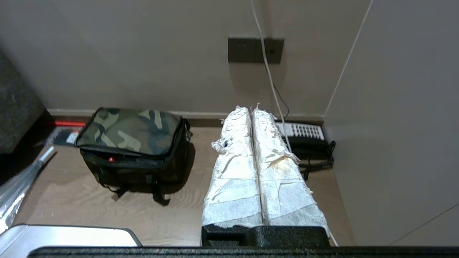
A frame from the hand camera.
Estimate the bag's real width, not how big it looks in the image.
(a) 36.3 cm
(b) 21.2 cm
a
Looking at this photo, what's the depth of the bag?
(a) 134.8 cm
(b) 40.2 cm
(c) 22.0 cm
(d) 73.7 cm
d
